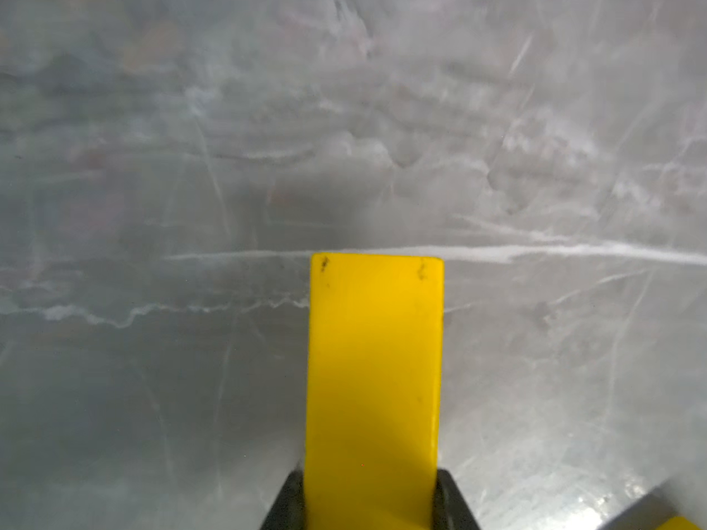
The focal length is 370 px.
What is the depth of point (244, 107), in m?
0.14
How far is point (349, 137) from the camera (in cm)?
13.3
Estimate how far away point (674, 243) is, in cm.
12.7
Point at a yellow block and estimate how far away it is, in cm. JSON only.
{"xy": [375, 296], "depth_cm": 8.1}
